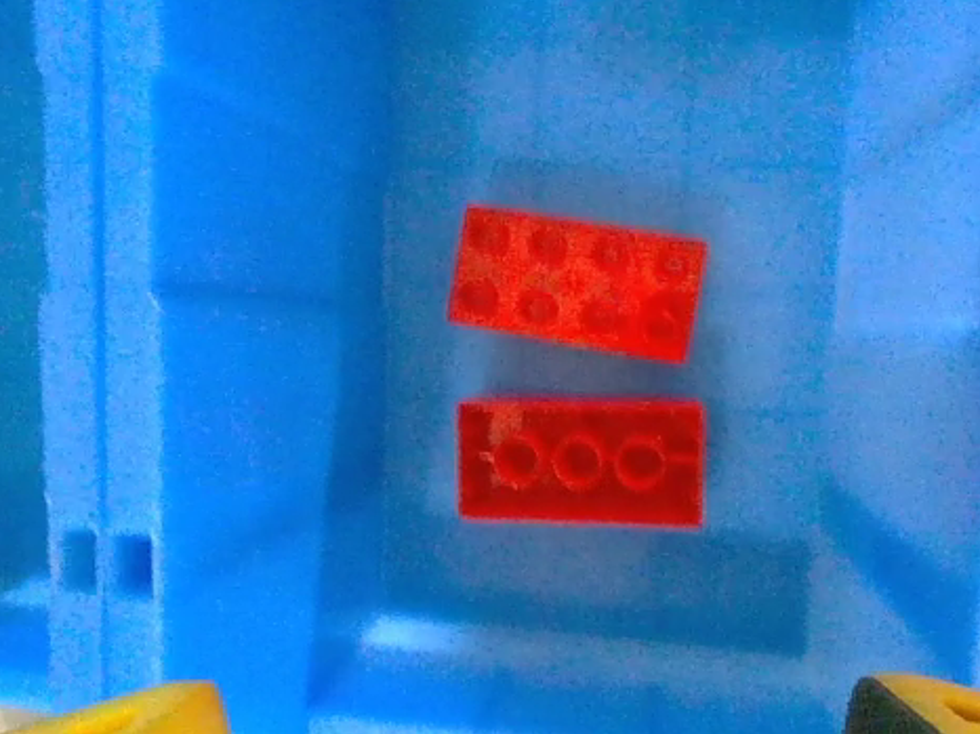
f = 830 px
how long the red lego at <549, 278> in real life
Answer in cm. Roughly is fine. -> 6cm
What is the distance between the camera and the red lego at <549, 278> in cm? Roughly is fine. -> 21cm
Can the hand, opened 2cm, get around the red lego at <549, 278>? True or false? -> false
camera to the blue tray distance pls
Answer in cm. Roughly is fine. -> 14cm
